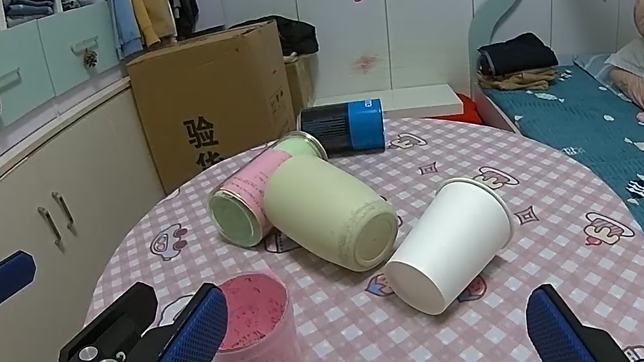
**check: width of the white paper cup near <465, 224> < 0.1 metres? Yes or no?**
Yes.

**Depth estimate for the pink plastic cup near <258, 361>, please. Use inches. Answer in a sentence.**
The distance from the camera to the pink plastic cup near <258, 361> is 7.7 inches.

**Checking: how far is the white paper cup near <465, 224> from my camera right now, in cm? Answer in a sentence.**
The depth of the white paper cup near <465, 224> is 27.5 centimetres.

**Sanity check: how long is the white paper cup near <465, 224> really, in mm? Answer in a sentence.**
The actual length of the white paper cup near <465, 224> is close to 104 millimetres.

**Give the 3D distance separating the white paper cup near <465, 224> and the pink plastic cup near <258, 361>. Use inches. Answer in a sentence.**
distance from the white paper cup near <465, 224> to the pink plastic cup near <258, 361> is roughly 6.5 inches

